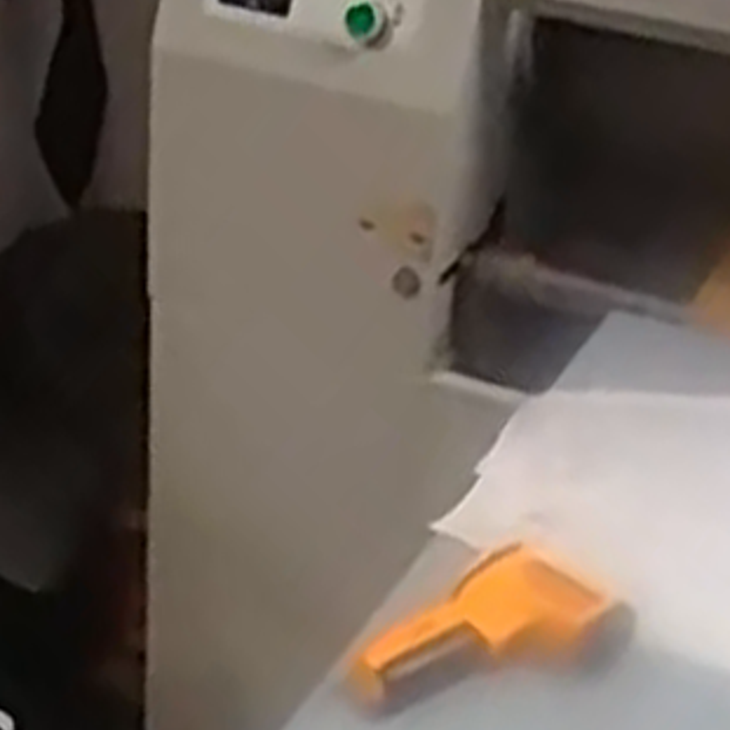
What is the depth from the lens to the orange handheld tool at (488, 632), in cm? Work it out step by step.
Edges: (346, 674), (627, 609)
Physical span across the line of sight: about 15.0 cm
Apparent span = sqrt((627 - 346)^2 + (674 - 609)^2) = 288 px
Focal length: about 1810 px
Depth = focal length * physical span / apparent span = 1810 * 15.0 / 288 = 94.3 cm
